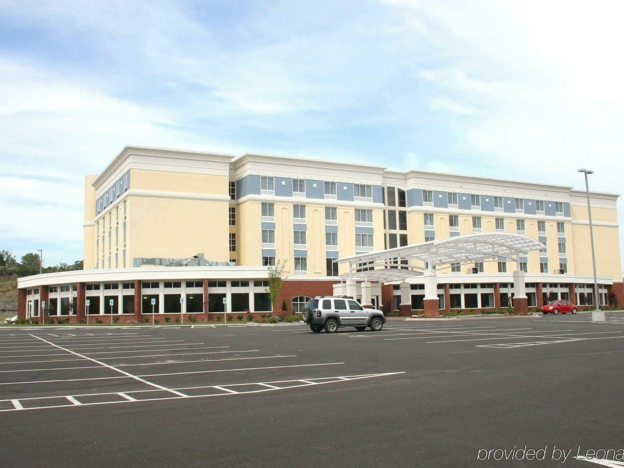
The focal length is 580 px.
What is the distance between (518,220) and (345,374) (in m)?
71.2

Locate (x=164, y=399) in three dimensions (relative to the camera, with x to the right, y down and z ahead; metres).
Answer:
(-2.76, 3.08, 10.79)

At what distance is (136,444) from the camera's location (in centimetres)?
726

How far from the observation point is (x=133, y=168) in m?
59.2

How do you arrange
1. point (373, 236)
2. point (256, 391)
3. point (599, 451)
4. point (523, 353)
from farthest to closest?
point (373, 236) > point (523, 353) > point (256, 391) > point (599, 451)

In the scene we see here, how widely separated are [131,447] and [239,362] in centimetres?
998

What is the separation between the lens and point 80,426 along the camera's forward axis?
8.44 metres

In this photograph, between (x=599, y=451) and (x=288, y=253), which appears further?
(x=288, y=253)

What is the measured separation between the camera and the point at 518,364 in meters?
14.6

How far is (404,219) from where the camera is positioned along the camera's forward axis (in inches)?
2858

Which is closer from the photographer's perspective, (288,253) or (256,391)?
(256,391)

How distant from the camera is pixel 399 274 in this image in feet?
192

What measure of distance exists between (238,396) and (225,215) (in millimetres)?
53003

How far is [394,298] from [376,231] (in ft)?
26.6

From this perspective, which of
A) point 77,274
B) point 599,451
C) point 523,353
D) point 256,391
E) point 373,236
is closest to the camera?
point 599,451

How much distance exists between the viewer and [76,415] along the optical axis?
9294 millimetres

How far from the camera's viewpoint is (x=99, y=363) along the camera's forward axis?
57.9 ft

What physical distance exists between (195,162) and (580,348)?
49.5 metres

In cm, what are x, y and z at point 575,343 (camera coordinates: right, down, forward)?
(937, 389, 2060)

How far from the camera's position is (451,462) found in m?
6.23

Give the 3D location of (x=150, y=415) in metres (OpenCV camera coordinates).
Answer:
(-2.55, 2.87, 9.11)

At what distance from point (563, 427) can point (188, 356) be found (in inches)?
547
